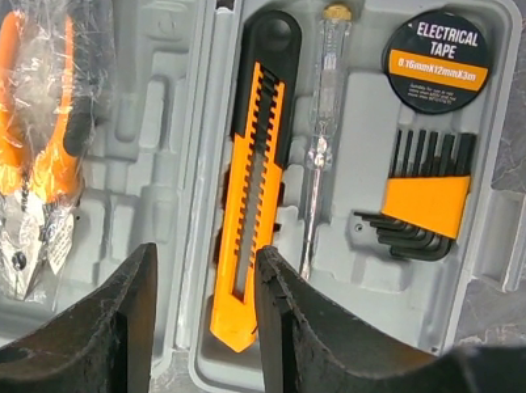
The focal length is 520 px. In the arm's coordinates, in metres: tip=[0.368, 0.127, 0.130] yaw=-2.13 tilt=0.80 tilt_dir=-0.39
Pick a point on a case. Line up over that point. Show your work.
Case: pixel (156, 165)
Where the gripper would land: (238, 213)
Offset right in the picture ≈ -0.041 m
Offset up in the picture ≈ 0.023 m
Picture right, in the arm's axes = (cos(yaw), sin(yaw)) = (cos(-2.13), sin(-2.13)) = (-0.531, -0.848)
Picture up, in the arm's axes = (-sin(yaw), cos(yaw)) = (0.848, -0.531)
Move = offset right × picture right + offset up × picture up = -0.041 × (-0.531, -0.848) + 0.023 × (0.848, -0.531) = (0.041, 0.023) m
Target = tip + move = (0.368, 0.127) + (0.041, 0.023) = (0.409, 0.150) m
Length of the move = √(0.041² + 0.023²) = 0.047 m
Lined up before the move (within 0.02 m)? 0.047 ≥ 0.02, so no
